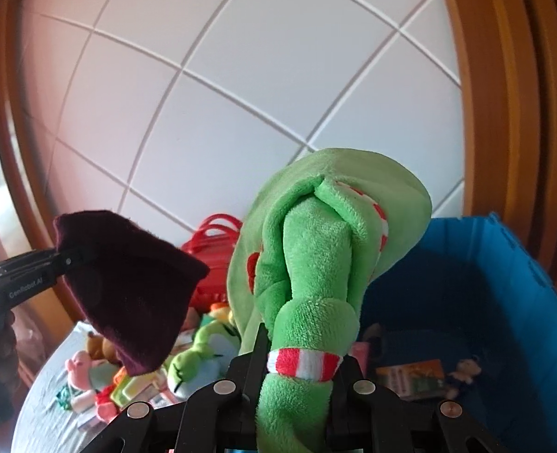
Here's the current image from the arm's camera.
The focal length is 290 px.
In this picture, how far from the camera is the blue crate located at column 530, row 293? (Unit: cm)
30.6 centimetres.
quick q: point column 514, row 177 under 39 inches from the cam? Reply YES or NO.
YES.
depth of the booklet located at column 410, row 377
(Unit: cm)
48.2 centimetres.
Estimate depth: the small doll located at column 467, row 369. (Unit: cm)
44.5 centimetres.
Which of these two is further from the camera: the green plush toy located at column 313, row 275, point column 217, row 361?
Point column 217, row 361.
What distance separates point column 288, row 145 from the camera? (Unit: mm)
762 millimetres.
